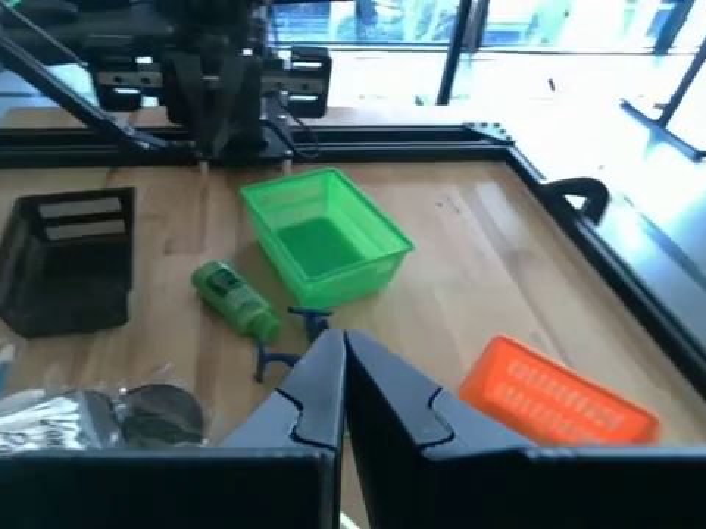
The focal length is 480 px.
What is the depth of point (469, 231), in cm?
53.6
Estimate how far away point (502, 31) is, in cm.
331.5
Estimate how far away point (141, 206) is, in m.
0.542
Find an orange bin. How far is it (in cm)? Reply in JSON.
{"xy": [527, 391], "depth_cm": 34.6}
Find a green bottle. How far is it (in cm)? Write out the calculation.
Location: (230, 294)
Edge pixels: (224, 316), (252, 288)
Size in pixels = √((252 - 224)² + (316 - 288)²) = 40 px
True size ≈ 3.4 cm
Depth = focal length × true size / size in pixels = 480 × 3.4 / 40 = 40.8 cm
